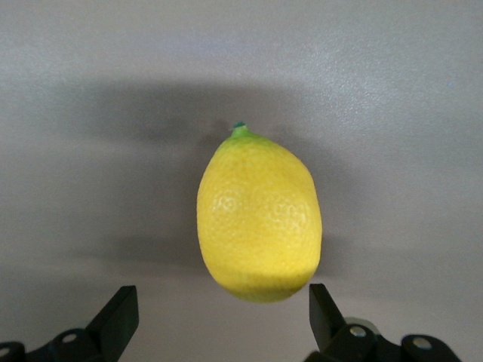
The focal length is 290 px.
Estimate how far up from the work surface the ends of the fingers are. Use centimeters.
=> The drop is 2.3 cm.
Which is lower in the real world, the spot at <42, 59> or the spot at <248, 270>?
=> It's the spot at <42, 59>.
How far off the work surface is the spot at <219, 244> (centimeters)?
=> Its height is 4.9 cm.
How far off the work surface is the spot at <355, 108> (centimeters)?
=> Its height is 0.0 cm.
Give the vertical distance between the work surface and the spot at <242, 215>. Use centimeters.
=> It's 5.1 cm up.
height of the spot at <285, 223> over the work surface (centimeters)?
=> Its height is 5.0 cm.
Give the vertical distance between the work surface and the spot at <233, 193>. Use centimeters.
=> It's 4.7 cm up.
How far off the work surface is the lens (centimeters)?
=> It's 16.6 cm up.
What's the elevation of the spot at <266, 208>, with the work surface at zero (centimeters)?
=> It's 5.0 cm up.
